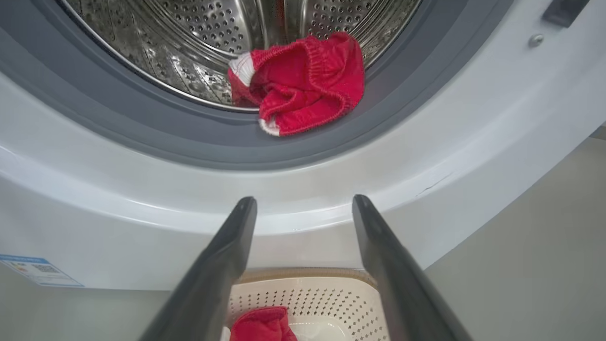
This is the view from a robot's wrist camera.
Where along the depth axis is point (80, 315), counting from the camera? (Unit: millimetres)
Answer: 367 millimetres.
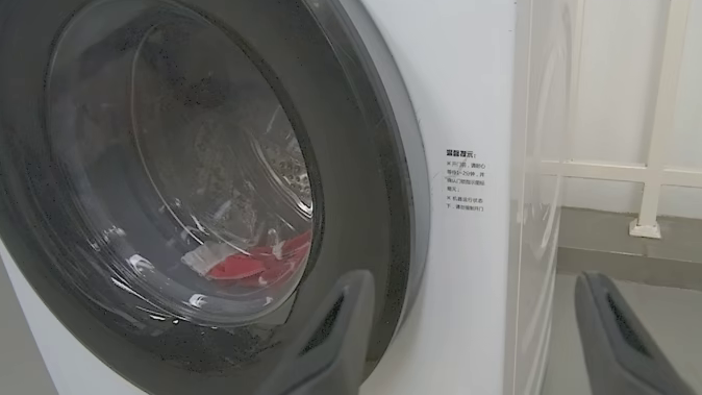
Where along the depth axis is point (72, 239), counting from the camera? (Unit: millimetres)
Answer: 585 millimetres.
